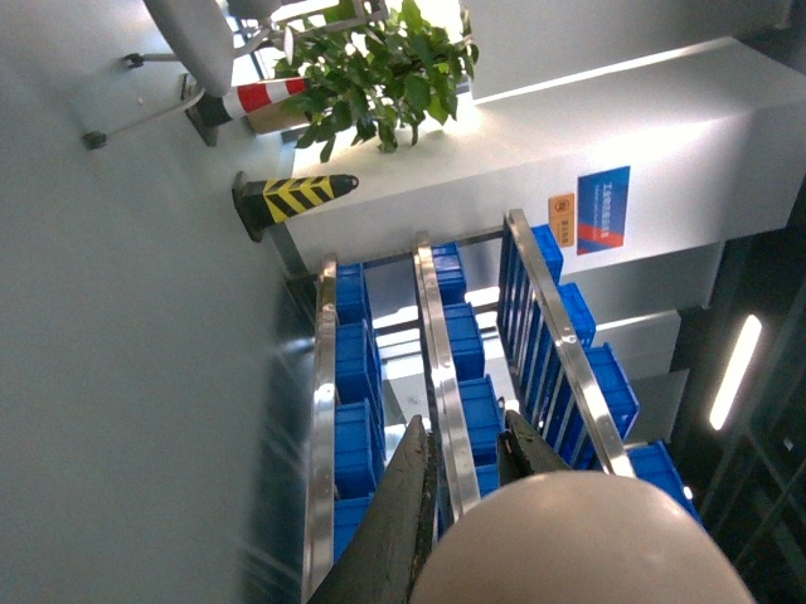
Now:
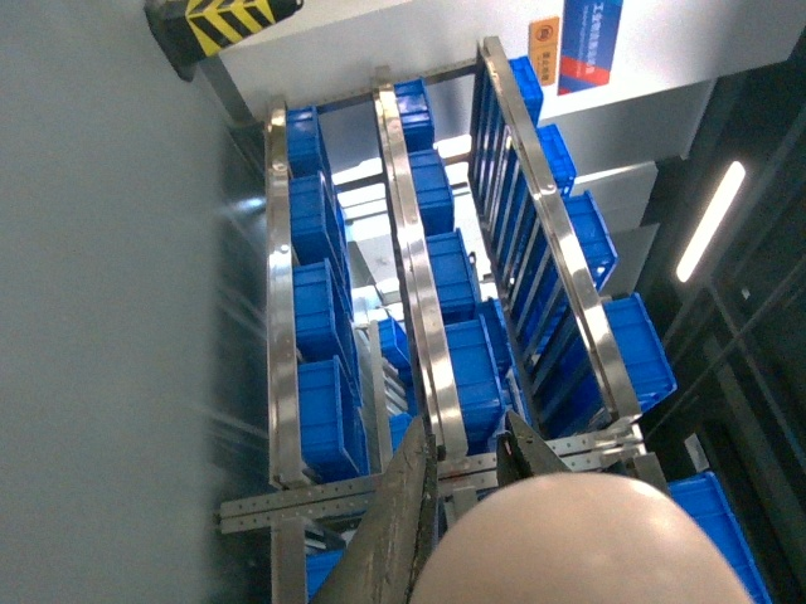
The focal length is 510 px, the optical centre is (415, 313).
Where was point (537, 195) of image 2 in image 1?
[558, 342]
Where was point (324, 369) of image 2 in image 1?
[359, 506]
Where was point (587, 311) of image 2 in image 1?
[612, 458]
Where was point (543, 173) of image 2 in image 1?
[564, 324]
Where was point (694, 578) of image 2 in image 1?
on the gripper
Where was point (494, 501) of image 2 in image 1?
on the gripper
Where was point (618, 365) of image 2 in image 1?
hidden
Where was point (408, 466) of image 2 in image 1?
on the gripper
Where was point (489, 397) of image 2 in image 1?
hidden
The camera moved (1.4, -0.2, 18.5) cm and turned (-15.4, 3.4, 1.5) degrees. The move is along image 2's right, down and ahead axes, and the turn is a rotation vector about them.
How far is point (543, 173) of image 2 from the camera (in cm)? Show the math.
In image 1: (564, 324)
Lens distortion: small
Corrected for the turn = (564, 324) rotated by (15.4, -3.4, -1.5) degrees = (534, 182)
Parallax in x = 534 - 543 = -9 px, too small to triangulate
Depth by eye ~ 204.3 cm
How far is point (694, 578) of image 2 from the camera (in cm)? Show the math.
In image 1: it moves with the camera, so can't triangulate
Depth by eye ~ 6.1 cm
